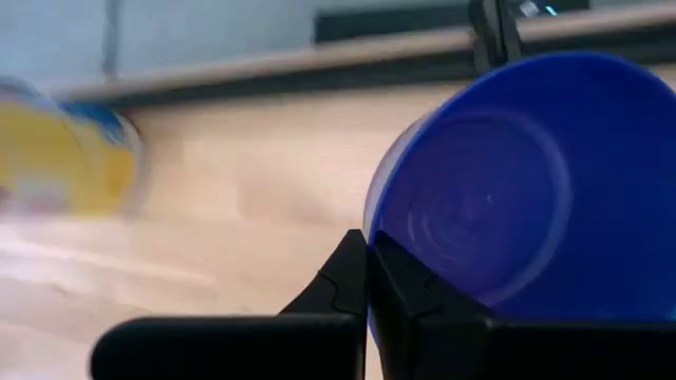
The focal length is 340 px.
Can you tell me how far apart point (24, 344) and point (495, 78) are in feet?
1.715

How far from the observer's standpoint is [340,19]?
262mm

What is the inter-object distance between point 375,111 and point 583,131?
146mm

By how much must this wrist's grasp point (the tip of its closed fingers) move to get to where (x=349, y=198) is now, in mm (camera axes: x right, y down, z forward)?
(-1, -11, 147)

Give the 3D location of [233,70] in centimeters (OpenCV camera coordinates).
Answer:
(-8.8, -10.3, 29.5)

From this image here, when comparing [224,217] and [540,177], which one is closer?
[540,177]

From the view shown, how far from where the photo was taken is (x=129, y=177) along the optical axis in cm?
33.0

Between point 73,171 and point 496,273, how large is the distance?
331 mm

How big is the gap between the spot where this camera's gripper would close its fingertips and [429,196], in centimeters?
4.3

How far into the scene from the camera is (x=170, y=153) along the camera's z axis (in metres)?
0.319

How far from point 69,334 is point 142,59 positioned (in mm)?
292

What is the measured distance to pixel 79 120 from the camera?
28.8 centimetres

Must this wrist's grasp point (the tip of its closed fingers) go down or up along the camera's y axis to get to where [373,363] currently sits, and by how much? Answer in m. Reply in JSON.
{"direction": "down", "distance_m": 0.105}

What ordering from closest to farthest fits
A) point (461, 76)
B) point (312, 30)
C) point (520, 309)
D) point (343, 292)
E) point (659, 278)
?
point (343, 292), point (659, 278), point (520, 309), point (461, 76), point (312, 30)

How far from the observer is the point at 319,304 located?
6.2cm

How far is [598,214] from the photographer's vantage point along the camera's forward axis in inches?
5.25

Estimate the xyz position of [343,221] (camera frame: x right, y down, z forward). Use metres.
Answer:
(0.005, 0.024, 0.256)

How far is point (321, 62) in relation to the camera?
0.264m

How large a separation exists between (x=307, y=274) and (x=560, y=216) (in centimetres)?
17.7

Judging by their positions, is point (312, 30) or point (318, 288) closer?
point (318, 288)

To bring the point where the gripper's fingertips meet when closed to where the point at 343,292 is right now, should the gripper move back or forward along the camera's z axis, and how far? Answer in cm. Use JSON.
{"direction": "back", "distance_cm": 4.3}

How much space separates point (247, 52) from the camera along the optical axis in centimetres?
29.0

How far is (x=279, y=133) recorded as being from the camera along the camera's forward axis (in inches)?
10.99

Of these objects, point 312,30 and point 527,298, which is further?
point 312,30

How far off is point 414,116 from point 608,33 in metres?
0.120

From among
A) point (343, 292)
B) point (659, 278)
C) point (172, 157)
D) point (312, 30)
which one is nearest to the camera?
point (343, 292)

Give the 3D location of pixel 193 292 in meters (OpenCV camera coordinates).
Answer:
(-0.125, 0.091, 0.301)
